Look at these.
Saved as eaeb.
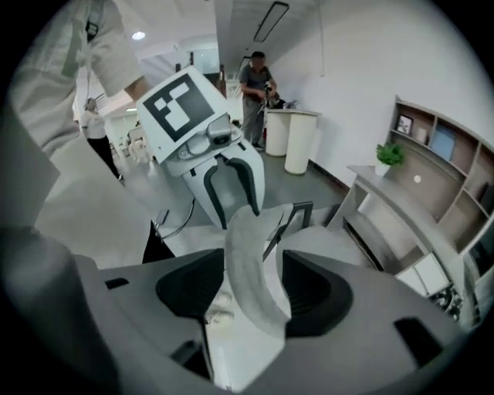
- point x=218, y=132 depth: 4.1 in
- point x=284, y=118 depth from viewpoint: 60.2 in
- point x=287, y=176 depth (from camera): 53.2 in
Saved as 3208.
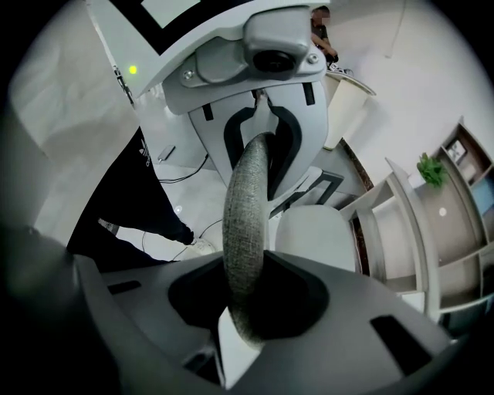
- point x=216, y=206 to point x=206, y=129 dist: 33.0 in
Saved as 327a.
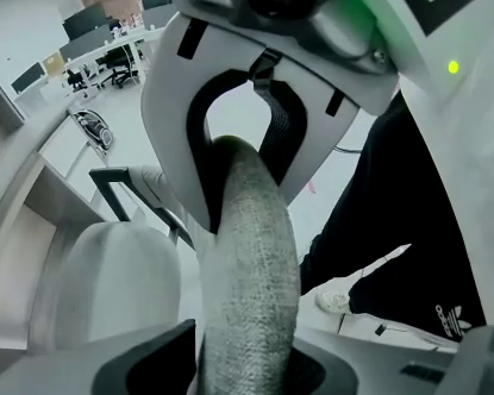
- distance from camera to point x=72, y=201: 18.6 in
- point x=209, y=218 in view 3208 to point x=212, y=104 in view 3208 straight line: 33.3 in
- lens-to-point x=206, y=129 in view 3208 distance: 3.0 in
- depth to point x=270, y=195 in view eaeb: 42.3 in
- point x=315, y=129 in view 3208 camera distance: 2.8 in
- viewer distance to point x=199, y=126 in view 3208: 3.0 in
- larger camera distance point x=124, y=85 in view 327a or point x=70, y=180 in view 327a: point x=124, y=85 in view 327a
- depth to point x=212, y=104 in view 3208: 2.6 in
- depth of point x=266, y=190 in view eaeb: 44.4 in
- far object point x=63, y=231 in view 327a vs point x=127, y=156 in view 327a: point x=127, y=156 in view 327a
